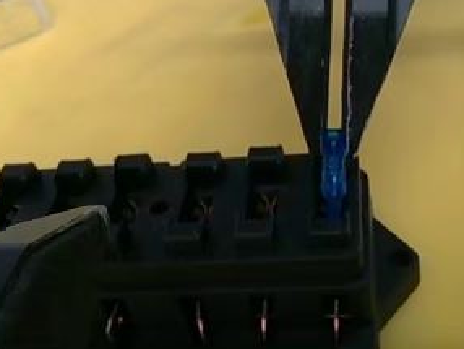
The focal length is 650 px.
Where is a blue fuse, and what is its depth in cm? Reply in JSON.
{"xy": [333, 145], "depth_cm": 13.1}
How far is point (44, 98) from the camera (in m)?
0.247
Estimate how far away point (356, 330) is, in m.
0.128
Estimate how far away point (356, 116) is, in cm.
13.3
